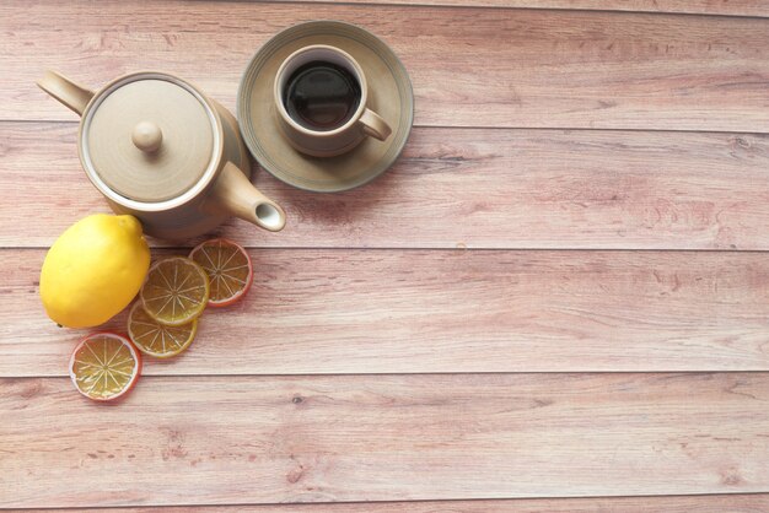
Straight-line distance, the ceramic cup at 334,134 to the dried lemon slice at 159,334 (mm)?
229 mm
Give an estimate of the distance between the ceramic saucer at 380,101 and the ceramic teapot at 165,154. Use mm.
194 mm
How much does the ceramic teapot at 165,154 measure along its longest side (mm)?
209 mm
Does a 300 mm opening suffice to grasp the ceramic saucer at 380,101 across its width? True or false?
true
